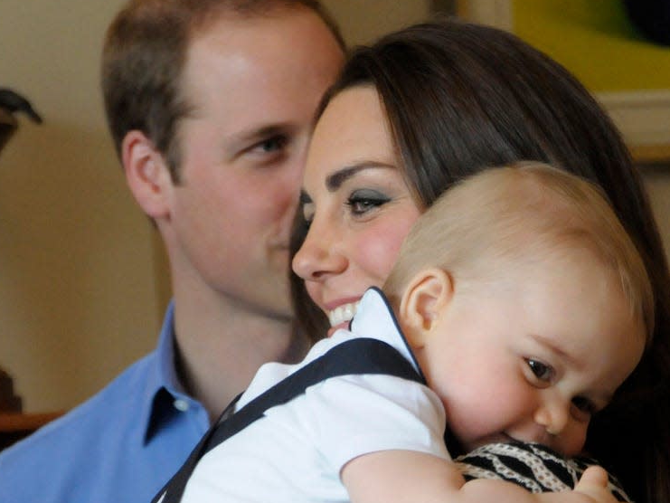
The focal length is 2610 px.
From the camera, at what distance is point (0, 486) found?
177 inches

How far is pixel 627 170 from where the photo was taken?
2999 mm

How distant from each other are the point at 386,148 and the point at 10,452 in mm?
1844

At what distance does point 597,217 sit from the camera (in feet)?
8.35

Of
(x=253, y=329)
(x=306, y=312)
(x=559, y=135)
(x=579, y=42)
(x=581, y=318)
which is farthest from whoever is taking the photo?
(x=579, y=42)

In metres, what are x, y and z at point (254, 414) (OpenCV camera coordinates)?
(-0.08, 0.15, 2.48)

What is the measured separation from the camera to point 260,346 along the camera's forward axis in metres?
4.71

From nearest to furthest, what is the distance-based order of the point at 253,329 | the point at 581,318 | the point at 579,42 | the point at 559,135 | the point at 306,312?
1. the point at 581,318
2. the point at 559,135
3. the point at 306,312
4. the point at 253,329
5. the point at 579,42

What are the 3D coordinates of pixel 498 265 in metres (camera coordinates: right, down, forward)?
(0.15, 0.01, 2.43)

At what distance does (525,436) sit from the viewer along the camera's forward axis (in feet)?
8.02

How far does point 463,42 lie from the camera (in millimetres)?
3053

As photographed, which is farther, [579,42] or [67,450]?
[579,42]

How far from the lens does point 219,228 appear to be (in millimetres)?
4589

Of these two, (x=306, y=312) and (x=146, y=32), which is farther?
(x=146, y=32)

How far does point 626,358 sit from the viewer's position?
251 centimetres

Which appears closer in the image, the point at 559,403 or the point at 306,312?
the point at 559,403

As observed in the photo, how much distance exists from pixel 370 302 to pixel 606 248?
0.23 meters

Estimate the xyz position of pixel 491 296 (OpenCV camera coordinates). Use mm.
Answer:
(144, 41, 2411)

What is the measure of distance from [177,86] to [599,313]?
2.37 metres

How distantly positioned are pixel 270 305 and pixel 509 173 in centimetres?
202

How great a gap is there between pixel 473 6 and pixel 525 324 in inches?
146

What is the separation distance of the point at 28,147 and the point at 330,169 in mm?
2333

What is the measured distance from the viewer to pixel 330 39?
15.1 feet
